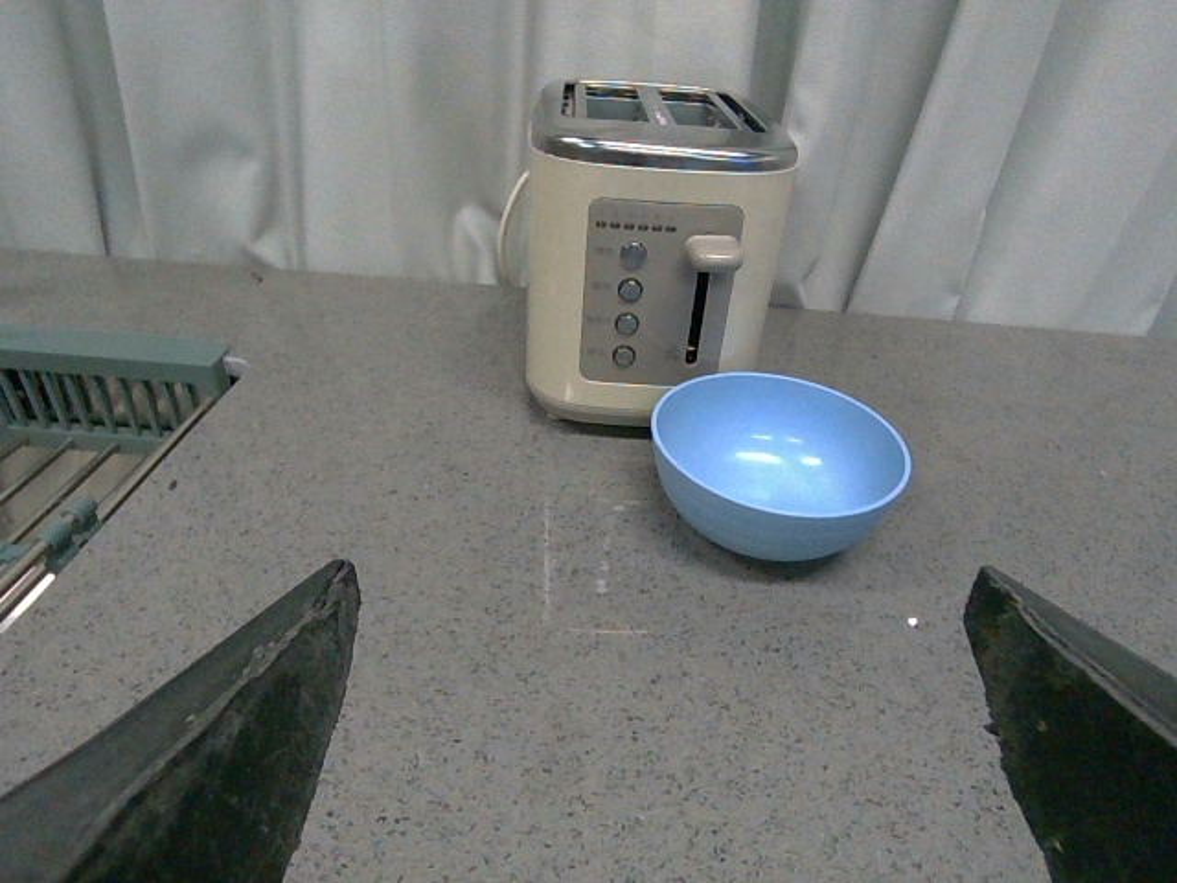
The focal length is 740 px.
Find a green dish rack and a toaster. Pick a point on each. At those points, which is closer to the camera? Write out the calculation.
Green dish rack: at (96, 403), depth ≈ 58.3 cm
Toaster: at (659, 183), depth ≈ 39.3 cm
Compare the depths: 39.3 < 58.3
Answer: toaster
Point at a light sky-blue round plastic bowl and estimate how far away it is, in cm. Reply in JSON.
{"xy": [778, 468], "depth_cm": 44.7}
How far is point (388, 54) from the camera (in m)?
0.597
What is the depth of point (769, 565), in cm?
39.2
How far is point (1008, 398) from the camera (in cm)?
57.8
